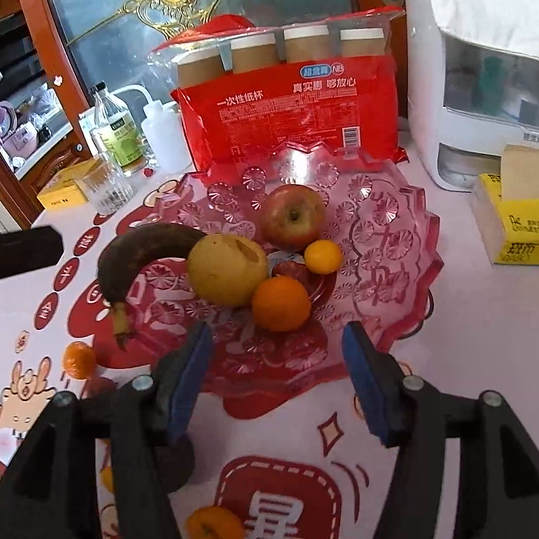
The true width of the small yellow citrus is 0.035 metres.
The distance between the lens and the dark overripe banana is 0.222 metres.
The vector from the dark overripe banana located at (144, 252) to the yellow pear located at (227, 268) has a length of 0.075 metres.
The 3D distance between the dark avocado located at (177, 459) and the red apple located at (293, 216) comes to 0.218 metres.
